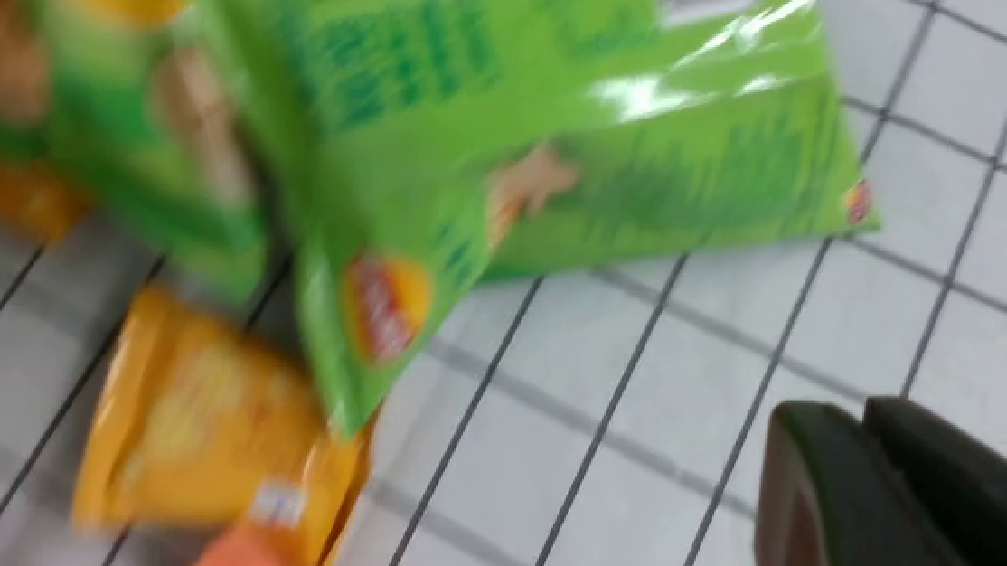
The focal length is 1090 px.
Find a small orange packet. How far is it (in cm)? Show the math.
Location: (214, 429)
Endpoints: (97, 400), (362, 488)
Apparent size = √((362 - 97)² + (488 - 400)²) = 279 px
Physical size ≈ 8.4 cm
Depth = focal length · physical size / apparent size = 1090 · 8.4 / 279 = 32.8 cm
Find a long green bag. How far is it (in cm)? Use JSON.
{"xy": [574, 103], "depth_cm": 30.1}
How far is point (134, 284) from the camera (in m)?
0.37
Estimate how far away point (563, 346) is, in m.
0.36
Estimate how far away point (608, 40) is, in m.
0.30
